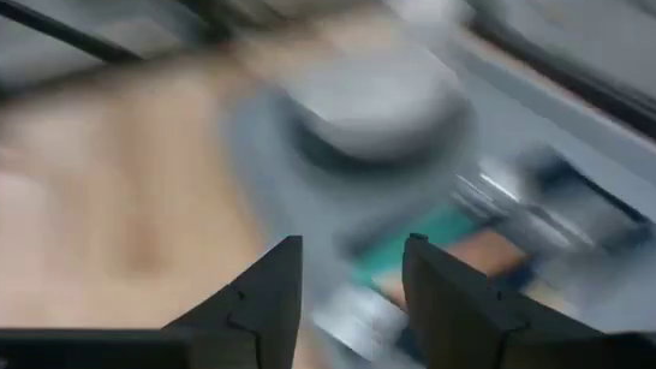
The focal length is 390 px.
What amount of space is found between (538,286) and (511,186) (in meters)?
0.10

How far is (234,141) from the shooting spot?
1.456 ft

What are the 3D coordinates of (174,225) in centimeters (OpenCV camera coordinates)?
(-14.7, 3.9, 36.9)

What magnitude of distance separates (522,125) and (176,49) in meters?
0.51

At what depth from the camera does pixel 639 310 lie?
0.26 m

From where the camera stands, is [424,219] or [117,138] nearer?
[424,219]

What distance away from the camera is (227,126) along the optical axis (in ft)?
1.51

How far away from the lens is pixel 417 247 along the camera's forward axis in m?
0.10

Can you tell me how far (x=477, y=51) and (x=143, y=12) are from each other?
568 mm

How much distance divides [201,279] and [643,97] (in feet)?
1.62

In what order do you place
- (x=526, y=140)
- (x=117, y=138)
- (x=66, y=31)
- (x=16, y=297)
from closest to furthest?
(x=16, y=297)
(x=526, y=140)
(x=117, y=138)
(x=66, y=31)

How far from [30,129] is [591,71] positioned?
71.0 centimetres

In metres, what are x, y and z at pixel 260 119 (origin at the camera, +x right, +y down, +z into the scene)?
(-0.082, -0.078, 0.467)

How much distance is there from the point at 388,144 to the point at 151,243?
24.3 centimetres

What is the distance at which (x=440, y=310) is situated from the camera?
8.1 centimetres

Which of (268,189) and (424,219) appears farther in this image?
(268,189)

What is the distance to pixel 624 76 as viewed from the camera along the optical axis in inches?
18.57

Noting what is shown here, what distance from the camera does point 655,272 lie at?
29.1cm

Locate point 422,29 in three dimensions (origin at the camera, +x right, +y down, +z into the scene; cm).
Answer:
(11.3, -18.6, 47.0)

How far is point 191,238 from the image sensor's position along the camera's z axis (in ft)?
1.17

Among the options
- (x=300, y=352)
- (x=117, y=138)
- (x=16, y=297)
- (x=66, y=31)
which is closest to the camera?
(x=300, y=352)

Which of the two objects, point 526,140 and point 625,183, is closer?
point 625,183

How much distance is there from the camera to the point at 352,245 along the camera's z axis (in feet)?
1.10
